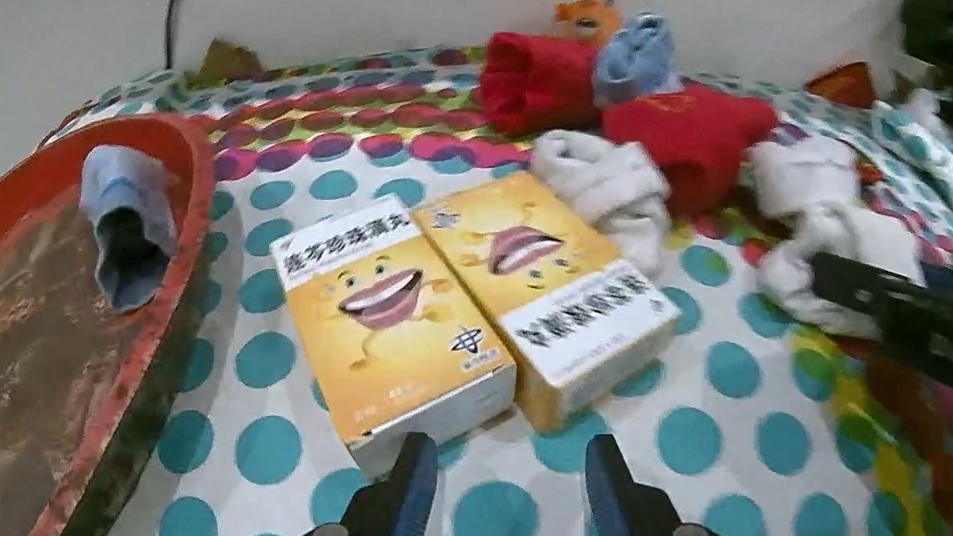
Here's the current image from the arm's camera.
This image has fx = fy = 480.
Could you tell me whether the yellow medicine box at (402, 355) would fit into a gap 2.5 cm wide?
No.
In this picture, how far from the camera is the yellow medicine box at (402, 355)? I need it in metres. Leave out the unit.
0.125
